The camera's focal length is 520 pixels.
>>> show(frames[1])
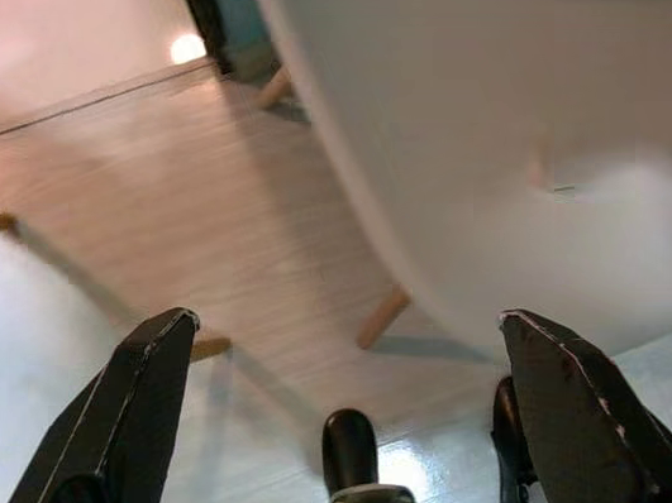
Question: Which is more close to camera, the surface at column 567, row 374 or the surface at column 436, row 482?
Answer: the surface at column 567, row 374

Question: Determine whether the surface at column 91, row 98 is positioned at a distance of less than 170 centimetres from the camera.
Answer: yes

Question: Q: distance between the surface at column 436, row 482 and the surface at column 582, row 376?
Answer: about 72.1 centimetres

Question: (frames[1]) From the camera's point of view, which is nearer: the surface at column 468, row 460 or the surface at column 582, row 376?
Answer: the surface at column 582, row 376

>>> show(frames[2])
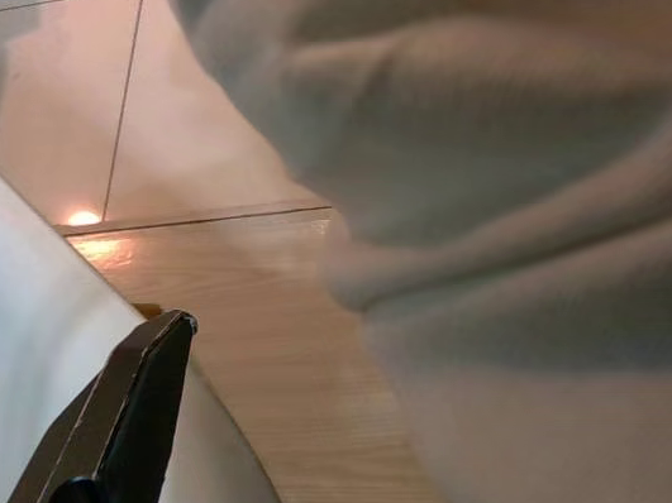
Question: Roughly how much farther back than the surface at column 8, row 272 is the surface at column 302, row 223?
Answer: about 62.2 centimetres

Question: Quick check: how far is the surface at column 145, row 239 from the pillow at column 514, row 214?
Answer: about 82.0 centimetres

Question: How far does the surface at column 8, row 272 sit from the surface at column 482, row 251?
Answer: about 18.9 centimetres

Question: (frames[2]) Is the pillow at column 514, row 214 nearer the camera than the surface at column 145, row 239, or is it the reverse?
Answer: the pillow at column 514, row 214

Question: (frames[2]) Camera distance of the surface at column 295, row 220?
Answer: about 82.3 centimetres

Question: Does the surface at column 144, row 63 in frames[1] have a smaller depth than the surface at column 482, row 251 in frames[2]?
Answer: no

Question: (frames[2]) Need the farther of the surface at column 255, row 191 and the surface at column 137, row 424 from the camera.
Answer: the surface at column 255, row 191

